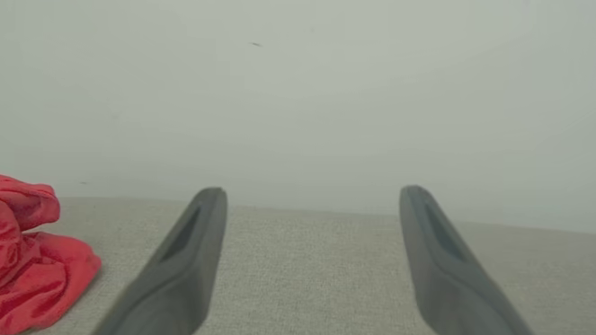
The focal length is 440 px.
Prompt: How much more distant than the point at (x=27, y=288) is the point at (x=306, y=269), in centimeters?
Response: approximately 6.3cm

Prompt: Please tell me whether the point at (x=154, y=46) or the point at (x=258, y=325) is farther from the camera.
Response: the point at (x=154, y=46)

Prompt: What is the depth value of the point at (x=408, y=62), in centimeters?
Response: approximately 58.3cm

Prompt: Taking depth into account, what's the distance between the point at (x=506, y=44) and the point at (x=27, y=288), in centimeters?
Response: approximately 58.3cm

